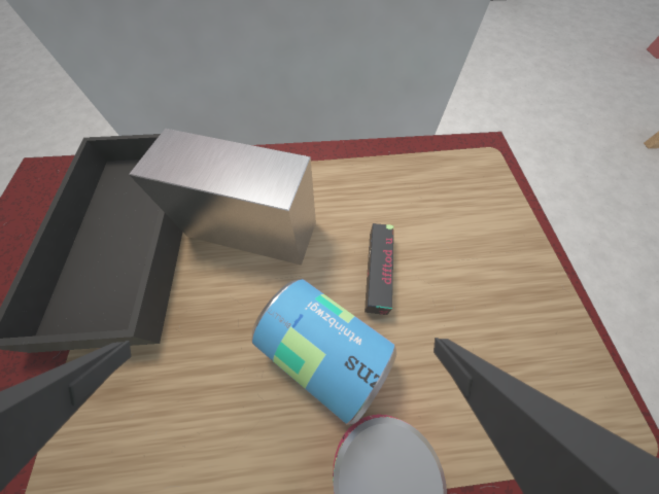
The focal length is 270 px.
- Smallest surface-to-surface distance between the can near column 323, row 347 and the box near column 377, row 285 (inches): 0.8 inches
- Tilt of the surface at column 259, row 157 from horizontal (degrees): 0°
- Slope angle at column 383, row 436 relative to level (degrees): 0°
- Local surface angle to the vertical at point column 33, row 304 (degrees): 0°
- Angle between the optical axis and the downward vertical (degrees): 27°
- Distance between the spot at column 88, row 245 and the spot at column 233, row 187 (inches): 9.2 inches
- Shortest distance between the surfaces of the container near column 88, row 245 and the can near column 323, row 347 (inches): 4.2 inches
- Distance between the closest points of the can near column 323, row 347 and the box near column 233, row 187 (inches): 1.4 inches
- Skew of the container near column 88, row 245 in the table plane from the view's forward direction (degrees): 4°
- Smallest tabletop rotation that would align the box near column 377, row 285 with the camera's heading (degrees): 7°
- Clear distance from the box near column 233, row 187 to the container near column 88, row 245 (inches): 0.3 inches
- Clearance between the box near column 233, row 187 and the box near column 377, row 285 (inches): 2.7 inches
